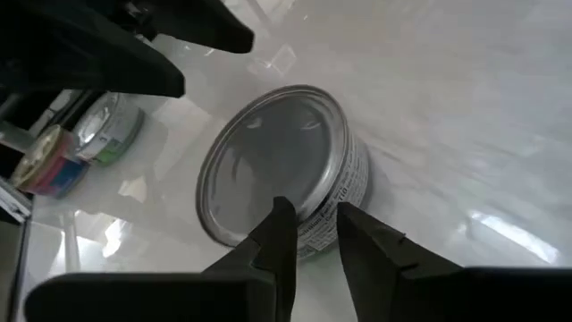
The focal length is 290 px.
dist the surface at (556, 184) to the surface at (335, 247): 83 millimetres.
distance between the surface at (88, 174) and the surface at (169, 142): 153 millimetres.
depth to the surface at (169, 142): 266 millimetres.
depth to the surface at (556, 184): 97 millimetres.
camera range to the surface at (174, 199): 216 millimetres.
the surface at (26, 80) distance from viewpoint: 123 millimetres.
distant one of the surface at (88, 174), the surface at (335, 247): The surface at (88, 174).
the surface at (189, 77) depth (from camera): 312 millimetres.
